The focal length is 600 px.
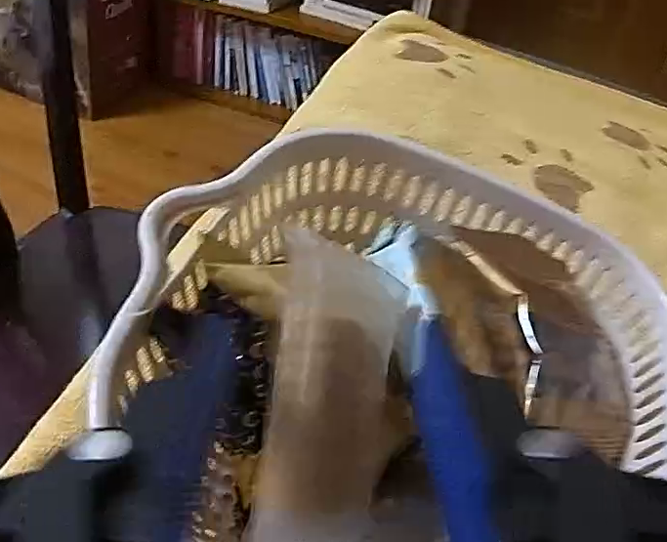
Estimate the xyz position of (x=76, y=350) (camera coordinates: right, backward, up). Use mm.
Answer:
(-257, -567, -86)

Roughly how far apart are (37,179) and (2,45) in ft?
1.717

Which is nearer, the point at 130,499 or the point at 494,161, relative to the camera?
the point at 130,499

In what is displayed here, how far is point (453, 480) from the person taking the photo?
82 millimetres

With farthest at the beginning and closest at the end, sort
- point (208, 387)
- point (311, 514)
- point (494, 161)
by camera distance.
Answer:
point (494, 161), point (311, 514), point (208, 387)

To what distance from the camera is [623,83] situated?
1487 mm

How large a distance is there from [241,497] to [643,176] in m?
0.338

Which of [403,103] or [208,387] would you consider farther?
[403,103]

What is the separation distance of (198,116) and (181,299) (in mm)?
1647

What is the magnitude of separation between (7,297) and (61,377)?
0.423 feet

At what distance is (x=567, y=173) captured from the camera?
0.350 meters

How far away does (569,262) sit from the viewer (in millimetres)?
215

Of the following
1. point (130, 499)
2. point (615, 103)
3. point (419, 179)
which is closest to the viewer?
point (130, 499)

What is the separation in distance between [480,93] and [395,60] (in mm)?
66

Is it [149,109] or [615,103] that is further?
[149,109]

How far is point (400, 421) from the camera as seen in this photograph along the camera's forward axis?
5.76 inches

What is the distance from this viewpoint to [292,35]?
5.182 ft

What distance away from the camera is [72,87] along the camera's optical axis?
2.030 feet

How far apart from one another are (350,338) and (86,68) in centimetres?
160.8

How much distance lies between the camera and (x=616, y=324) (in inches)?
8.13

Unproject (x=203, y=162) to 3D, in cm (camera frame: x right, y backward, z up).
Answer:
(-34.5, -155.2, 28.3)

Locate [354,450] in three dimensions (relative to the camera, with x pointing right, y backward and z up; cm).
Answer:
(0.5, -13.7, -4.2)

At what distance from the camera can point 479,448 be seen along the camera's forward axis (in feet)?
0.269
